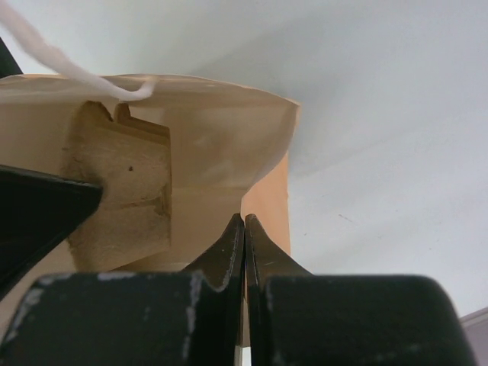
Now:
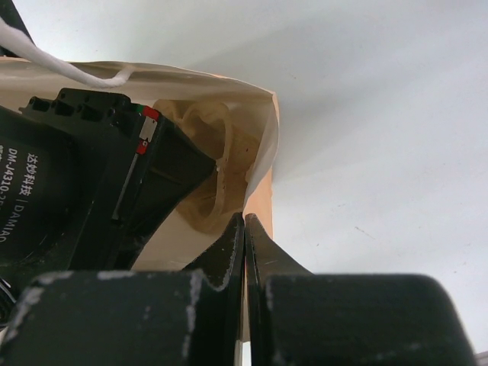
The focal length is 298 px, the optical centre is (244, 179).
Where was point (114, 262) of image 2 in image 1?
moved
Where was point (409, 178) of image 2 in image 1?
[385, 166]
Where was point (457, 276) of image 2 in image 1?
[432, 252]
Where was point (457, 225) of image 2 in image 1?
[429, 206]
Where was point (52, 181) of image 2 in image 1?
moved
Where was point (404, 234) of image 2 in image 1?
[383, 218]
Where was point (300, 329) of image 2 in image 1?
on the gripper
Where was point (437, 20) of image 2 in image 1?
[400, 21]
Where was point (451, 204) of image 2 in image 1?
[423, 187]
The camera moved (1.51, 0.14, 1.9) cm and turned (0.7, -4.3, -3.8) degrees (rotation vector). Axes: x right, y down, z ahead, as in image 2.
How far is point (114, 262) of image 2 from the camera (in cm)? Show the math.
Match in image 1: it moved, so can't triangulate
Estimated depth ~ 13.5 cm
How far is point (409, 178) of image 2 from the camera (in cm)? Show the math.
Match in image 1: (385, 166)
Lens distortion: small
Corrected for the turn = (385, 166) rotated by (-0.7, 4.3, 3.8) degrees = (414, 180)
Parallax in x = 414 - 409 = 5 px, too small to triangulate
Estimated depth ~ 39.1 cm
